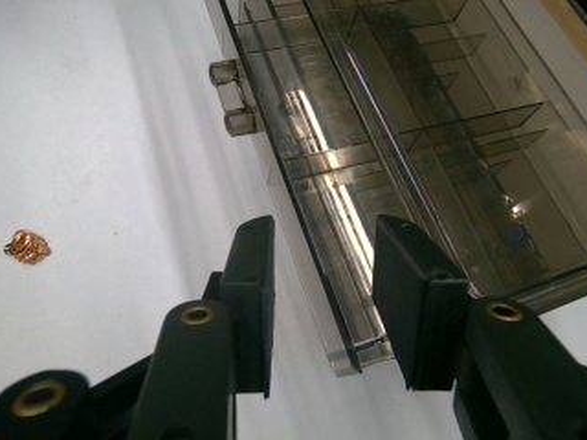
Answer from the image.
Input: Estimate how far from the lens the point at (x=492, y=345) is. Reply in plain English.
Output: Roughly 61 mm.
Input: Does the point at (x=30, y=253) sit beyond the 100 mm mark from the camera? Return a boolean.
Output: true
Input: Distance, the point at (x=360, y=312) to the point at (x=228, y=147)? Reply in plain English.
Output: I get 131 mm.
Input: Tell me the distance from the viewpoint to the point at (x=230, y=316). Reply in plain English.
Output: It's roughly 68 mm from the lens.
Input: Is the point at (x=360, y=312) farther from the camera than the point at (x=11, y=72), or is it the other way around? Reply in plain English.
Output: That's the point at (x=11, y=72).
